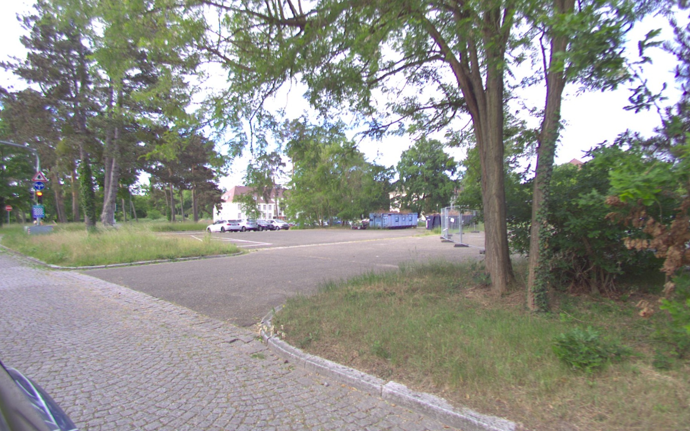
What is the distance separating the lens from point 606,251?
6.12 m

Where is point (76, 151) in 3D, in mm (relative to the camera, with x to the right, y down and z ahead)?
(-22047, -5133, 30526)

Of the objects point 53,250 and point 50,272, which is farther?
point 53,250

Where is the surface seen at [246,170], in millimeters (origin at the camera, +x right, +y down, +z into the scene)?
(-1495, -671, 5675)

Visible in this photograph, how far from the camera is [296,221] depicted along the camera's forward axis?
4269cm

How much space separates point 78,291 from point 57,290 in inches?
20.8

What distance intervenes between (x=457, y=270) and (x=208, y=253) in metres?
10.8

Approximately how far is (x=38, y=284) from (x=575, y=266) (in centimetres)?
1145

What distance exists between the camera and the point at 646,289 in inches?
248

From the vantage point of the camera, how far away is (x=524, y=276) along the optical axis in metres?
6.15

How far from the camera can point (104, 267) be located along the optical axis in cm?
1248

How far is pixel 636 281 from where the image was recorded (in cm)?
644

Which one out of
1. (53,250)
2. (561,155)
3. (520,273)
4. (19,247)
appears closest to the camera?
(561,155)

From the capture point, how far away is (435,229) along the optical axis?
33.6 metres

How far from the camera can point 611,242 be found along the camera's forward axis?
19.6 feet

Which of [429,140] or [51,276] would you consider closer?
[429,140]

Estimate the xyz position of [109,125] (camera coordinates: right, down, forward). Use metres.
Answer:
(-15.72, -5.86, 24.80)

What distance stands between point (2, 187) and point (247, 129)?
57.8m

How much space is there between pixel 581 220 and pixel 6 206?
62.2 meters

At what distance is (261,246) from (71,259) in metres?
9.50

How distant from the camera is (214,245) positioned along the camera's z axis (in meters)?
16.6

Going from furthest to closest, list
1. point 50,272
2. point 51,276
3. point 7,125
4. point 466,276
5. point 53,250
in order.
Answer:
1. point 7,125
2. point 53,250
3. point 50,272
4. point 51,276
5. point 466,276

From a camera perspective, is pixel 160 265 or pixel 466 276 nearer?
pixel 466 276
